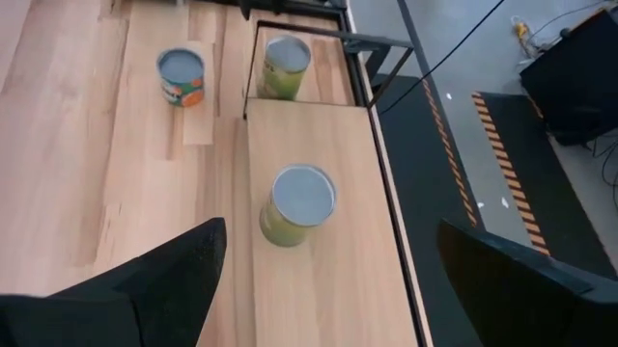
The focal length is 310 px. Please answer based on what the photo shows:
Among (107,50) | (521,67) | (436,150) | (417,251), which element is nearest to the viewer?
(107,50)

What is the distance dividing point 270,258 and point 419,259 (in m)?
1.223

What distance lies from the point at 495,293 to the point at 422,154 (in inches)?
68.20

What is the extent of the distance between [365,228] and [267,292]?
0.155 meters

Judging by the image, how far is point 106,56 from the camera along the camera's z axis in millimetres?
488

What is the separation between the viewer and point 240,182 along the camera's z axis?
0.461 m

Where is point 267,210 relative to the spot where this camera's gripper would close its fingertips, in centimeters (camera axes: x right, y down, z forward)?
(-5.3, 1.9, 23.6)

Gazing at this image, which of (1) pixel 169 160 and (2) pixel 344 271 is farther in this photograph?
(1) pixel 169 160

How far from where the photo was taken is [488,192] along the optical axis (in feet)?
5.687

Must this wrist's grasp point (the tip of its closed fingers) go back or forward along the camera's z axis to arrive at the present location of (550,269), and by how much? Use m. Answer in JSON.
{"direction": "back", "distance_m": 0.041}

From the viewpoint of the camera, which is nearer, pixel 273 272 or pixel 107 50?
pixel 273 272

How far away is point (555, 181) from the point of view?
1.921 meters

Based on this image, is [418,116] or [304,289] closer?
[304,289]

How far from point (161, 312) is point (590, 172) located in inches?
107.54

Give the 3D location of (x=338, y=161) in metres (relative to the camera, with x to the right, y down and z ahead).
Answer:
(0.046, -0.023, 0.467)

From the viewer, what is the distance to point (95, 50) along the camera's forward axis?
0.487 meters

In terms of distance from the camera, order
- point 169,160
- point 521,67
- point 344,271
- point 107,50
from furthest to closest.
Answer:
point 521,67, point 107,50, point 169,160, point 344,271

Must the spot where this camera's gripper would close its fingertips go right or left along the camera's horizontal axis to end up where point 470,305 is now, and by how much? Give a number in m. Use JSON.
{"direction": "right", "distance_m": 0.036}

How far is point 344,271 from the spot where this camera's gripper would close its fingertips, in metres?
0.311

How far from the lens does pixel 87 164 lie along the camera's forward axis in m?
0.414

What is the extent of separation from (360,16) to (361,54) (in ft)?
5.520

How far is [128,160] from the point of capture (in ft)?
1.412

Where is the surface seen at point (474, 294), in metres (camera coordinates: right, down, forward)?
(0.047, 0.033, 0.087)

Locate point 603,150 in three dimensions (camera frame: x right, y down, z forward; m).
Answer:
(2.002, -0.176, 2.119)

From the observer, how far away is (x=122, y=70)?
1.591ft

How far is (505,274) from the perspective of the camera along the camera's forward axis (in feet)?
0.249

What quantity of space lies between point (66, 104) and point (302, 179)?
1.200 feet
